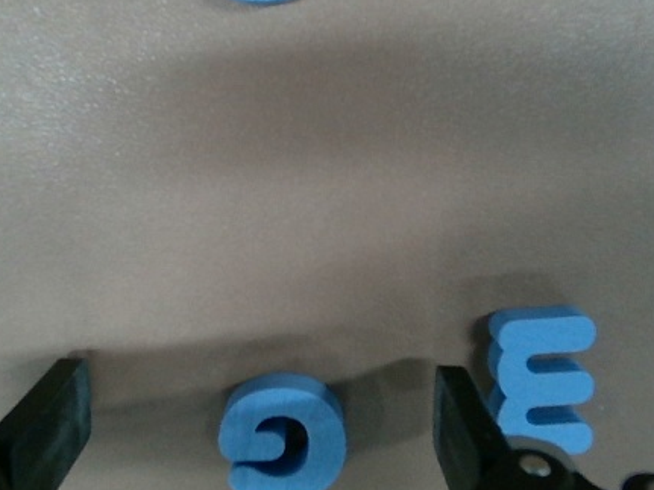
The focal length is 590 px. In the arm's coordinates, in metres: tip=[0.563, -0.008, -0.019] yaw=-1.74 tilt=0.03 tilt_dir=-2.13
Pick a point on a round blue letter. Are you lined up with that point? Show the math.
Round blue letter: at (284, 440)
Going straight down, the gripper lands at: (262, 392)
Offset right in the image ≈ 0.007 m
Offset up in the image ≈ -0.003 m
Image right, in the arm's axes = (cos(yaw), sin(yaw)) = (cos(-1.74), sin(-1.74)) = (-0.168, -0.986)
Image up, in the arm's axes = (-sin(yaw), cos(yaw)) = (0.986, -0.168)
Move = offset right × image right + offset up × image up = 0.007 × (-0.168, -0.986) + (-0.003) × (0.986, -0.168) = (-0.004, -0.006) m
Goal = tip + move = (0.563, -0.008) + (-0.004, -0.006) = (0.559, -0.014) m
Distance to move = √((-0.004)² + (-0.006)²) = 0.007 m
Lined up (within 0.02 m)? 0.007 < 0.02, so yes
